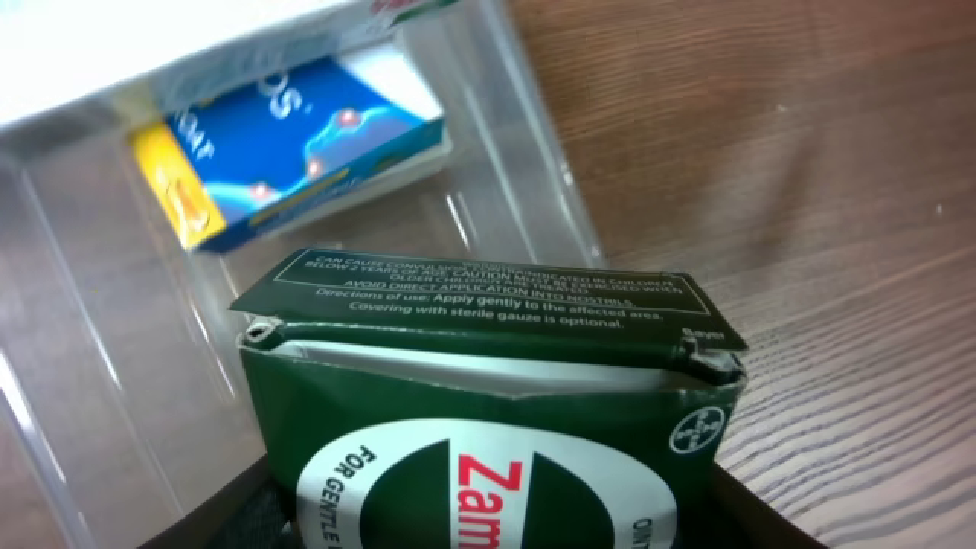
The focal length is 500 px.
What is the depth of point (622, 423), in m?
0.061
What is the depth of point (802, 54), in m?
0.266
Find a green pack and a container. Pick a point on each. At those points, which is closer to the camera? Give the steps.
Green pack: pixel (493, 397), depth ≈ 6.0 cm
Container: pixel (127, 398), depth ≈ 18.9 cm
Comparison: 6.0 < 18.9
Answer: green pack
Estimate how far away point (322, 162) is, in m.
0.138
